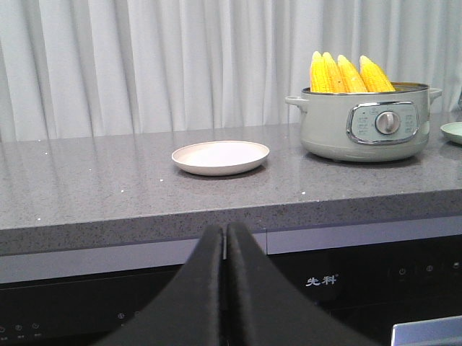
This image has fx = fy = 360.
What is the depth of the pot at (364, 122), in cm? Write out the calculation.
Actual size ≈ 12.1 cm
Opposite edges: (363, 93), (367, 160)
Apparent size = √((367 - 363)² + (160 - 93)²) = 67 px
Depth = focal length · actual size / apparent size = 360 · 12.1 / 67 = 65.0 cm
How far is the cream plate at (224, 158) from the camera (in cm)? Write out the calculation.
Actual size ≈ 19.1 cm
Opposite edges: (172, 158), (266, 158)
Apparent size = 266 - 172 = 94 px
Depth = focal length · actual size / apparent size = 360 · 19.1 / 94 = 73.1 cm
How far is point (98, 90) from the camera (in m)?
1.075
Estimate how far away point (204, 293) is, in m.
0.077
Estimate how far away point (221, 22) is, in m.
1.053
